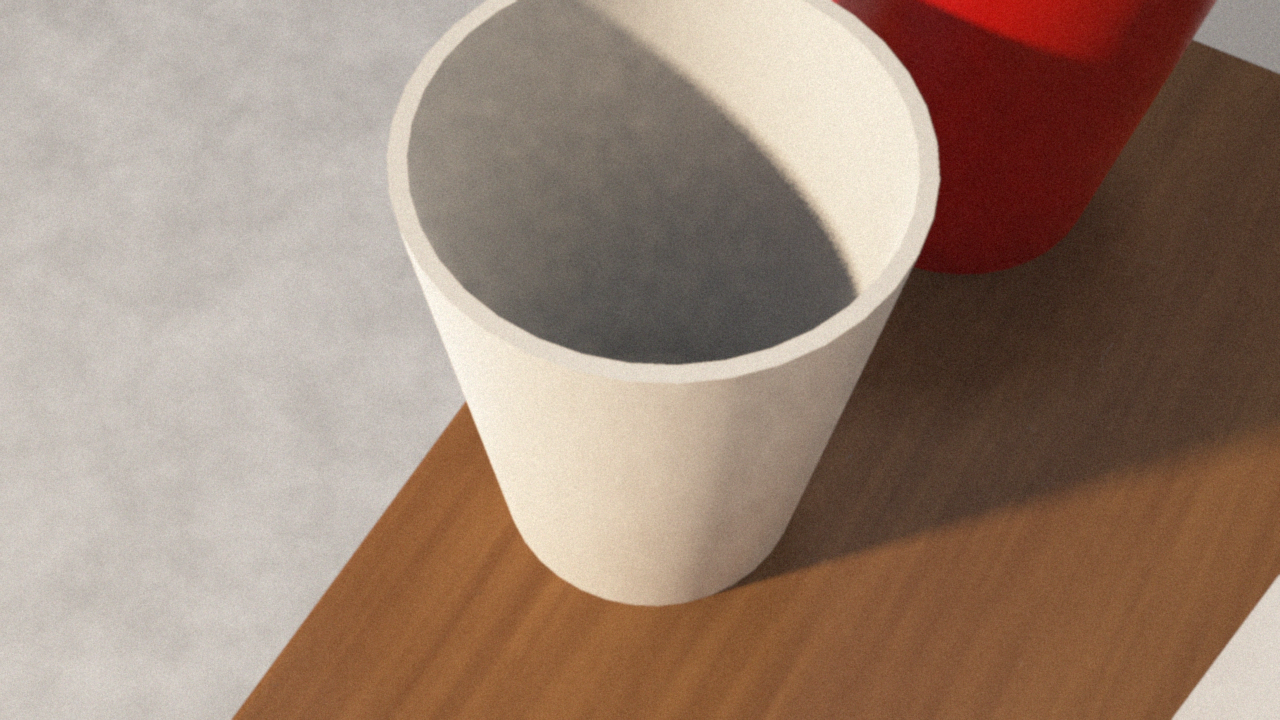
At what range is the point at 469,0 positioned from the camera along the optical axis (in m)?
1.570

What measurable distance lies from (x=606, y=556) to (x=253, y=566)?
0.996 metres

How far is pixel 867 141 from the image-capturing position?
0.284 metres

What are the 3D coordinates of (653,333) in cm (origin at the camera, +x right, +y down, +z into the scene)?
(0.3, -0.5, 35.4)

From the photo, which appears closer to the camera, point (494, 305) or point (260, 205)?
point (494, 305)

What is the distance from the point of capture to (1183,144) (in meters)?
0.396

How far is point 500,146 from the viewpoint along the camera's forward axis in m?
0.297

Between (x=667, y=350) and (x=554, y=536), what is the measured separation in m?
0.060

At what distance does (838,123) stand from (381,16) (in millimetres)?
1324

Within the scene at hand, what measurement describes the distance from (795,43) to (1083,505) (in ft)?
0.388

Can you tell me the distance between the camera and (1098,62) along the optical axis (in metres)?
0.306

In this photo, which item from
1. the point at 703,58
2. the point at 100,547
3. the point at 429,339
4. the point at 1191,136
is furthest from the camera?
the point at 429,339

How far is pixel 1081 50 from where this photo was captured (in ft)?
0.986

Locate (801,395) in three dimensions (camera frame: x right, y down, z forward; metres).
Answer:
(0.024, 0.005, 0.258)

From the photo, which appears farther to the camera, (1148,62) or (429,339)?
(429,339)

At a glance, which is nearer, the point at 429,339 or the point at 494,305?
the point at 494,305

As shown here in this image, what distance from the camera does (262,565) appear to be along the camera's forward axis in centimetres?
126.0

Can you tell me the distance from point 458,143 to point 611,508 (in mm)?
66

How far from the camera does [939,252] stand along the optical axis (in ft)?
1.206

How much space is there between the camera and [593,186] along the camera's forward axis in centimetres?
31.9

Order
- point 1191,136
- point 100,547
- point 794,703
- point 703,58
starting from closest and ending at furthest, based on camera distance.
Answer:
point 703,58, point 794,703, point 1191,136, point 100,547

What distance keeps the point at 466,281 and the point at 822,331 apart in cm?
7.9

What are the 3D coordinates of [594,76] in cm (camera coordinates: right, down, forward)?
(-0.8, -4.9, 29.9)
